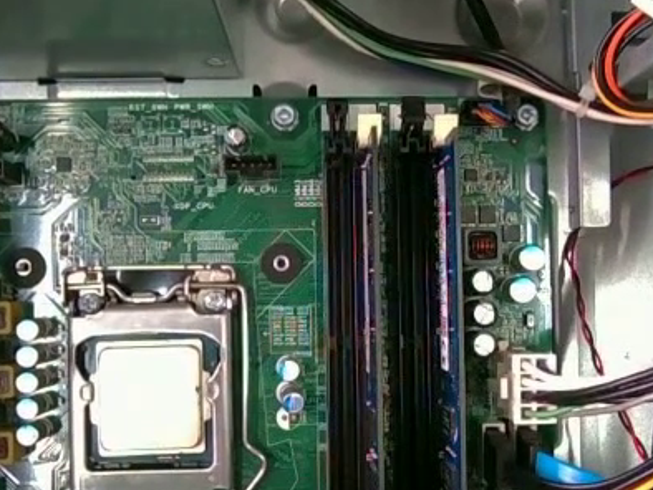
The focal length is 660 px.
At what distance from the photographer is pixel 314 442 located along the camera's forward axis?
189 millimetres

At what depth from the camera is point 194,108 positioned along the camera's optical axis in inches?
7.78

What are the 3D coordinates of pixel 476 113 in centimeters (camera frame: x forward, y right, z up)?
(19.0, 4.3, 3.7)

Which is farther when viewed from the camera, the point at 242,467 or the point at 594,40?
the point at 594,40

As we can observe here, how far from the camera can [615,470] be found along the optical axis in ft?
0.67

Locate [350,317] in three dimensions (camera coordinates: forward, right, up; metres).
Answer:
(0.190, 0.007, -0.021)

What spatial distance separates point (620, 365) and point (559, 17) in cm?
11.4

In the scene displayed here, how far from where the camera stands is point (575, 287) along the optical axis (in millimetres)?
196

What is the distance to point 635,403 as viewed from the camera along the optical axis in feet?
0.49

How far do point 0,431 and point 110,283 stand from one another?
5.2cm

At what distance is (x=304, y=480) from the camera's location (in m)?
0.19

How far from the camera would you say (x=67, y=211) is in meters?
0.19

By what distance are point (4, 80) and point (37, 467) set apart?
0.12 m

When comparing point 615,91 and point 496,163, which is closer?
point 615,91

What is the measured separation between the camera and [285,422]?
0.19 metres

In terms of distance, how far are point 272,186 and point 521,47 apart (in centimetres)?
9.2

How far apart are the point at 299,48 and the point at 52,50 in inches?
2.83

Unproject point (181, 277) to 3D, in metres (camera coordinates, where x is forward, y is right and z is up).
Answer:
(0.192, -0.042, -0.010)

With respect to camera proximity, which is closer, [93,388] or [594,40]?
[93,388]

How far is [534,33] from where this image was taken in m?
0.21

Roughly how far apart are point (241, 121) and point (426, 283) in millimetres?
73
